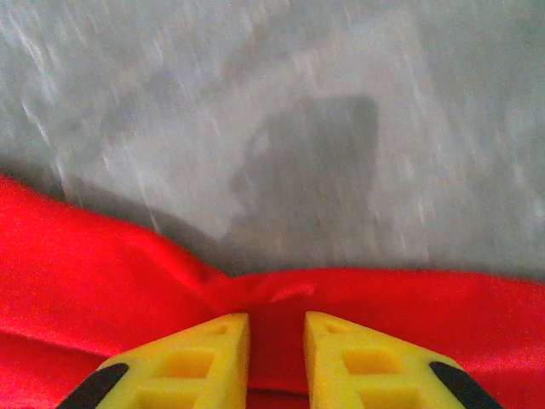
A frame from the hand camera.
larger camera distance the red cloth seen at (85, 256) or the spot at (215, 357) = the red cloth seen at (85, 256)
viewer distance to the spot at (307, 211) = 8.8 centimeters
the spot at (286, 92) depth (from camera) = 8.3 centimeters
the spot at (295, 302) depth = 8.7 centimeters
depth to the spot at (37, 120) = 9.3 centimeters
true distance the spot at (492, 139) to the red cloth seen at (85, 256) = 11.0 centimeters
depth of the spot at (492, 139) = 8.0 centimeters
